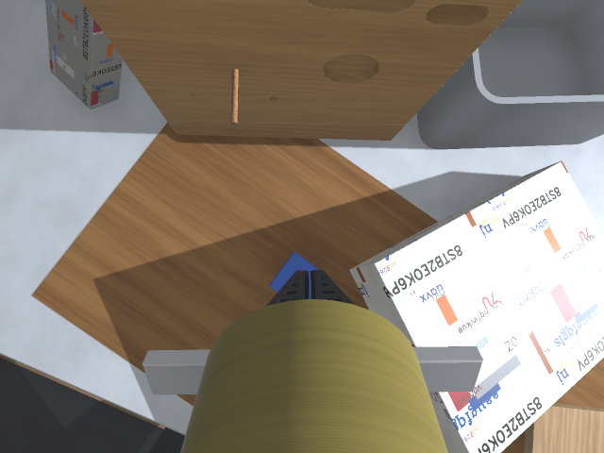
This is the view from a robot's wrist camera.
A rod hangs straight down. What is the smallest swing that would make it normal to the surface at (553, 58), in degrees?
0 deg
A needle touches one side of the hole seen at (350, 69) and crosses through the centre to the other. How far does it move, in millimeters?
36 mm
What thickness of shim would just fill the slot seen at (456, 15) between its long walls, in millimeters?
15 mm
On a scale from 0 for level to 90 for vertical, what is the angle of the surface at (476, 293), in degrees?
14 deg
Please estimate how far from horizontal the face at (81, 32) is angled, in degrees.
56 deg
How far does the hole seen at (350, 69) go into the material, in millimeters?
7 mm
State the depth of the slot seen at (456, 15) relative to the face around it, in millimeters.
9 mm
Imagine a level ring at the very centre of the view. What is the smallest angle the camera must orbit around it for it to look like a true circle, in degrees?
8 deg
